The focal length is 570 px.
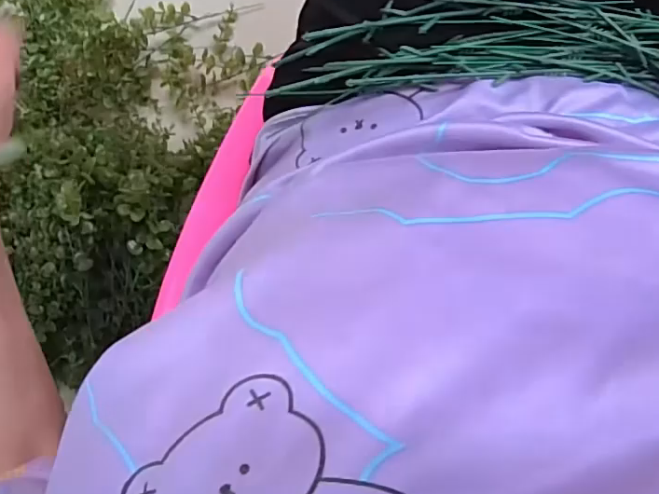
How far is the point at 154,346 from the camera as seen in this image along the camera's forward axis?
0.177m

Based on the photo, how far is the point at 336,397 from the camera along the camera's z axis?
0.151 metres

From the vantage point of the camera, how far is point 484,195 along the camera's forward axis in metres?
0.196

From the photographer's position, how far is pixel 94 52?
693 mm

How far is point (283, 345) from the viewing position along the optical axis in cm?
16.3

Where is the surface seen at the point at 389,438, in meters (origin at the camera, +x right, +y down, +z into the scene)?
(0.015, 0.050, 0.144)

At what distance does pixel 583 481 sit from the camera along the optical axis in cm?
13.1

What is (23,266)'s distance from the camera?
73.3 cm

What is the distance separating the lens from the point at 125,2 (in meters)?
0.730

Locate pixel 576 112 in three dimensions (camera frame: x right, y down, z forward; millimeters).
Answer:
(108, -59, 230)

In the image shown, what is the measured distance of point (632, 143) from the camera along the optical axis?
21.8cm
